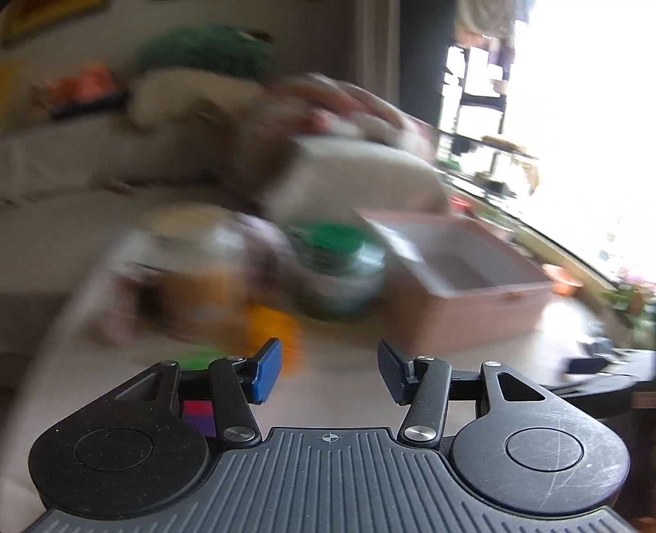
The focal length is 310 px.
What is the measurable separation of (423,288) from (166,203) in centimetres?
70.3

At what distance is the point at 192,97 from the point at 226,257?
2.656ft

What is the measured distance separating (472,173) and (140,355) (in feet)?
8.234

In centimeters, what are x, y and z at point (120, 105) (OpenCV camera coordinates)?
(-69.9, -54.5, 73.8)

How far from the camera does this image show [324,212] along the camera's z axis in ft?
1.579

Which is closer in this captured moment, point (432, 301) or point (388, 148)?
point (432, 301)

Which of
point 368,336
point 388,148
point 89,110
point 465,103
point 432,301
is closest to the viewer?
point 432,301

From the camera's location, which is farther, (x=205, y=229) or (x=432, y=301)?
(x=432, y=301)

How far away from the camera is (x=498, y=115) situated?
2187mm

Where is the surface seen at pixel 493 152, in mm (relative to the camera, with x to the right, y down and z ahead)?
(1405, -1007, 2252)

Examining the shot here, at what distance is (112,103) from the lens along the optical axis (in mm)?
725

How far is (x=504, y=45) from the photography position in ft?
4.463

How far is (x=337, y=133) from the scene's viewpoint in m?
0.578

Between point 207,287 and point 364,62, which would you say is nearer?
point 207,287

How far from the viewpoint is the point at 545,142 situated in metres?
1.835

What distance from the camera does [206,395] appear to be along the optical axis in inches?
3.38

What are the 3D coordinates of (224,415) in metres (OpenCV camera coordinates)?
(-0.025, 0.034, 0.063)

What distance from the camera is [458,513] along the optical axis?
1.43 inches

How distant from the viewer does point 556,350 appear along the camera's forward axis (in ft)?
0.925

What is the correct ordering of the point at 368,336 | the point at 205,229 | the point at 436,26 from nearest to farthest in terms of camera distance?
the point at 205,229 < the point at 368,336 < the point at 436,26

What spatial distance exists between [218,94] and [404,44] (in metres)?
0.619

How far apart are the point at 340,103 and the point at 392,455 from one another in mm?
686

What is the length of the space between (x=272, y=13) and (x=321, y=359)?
128.3 cm
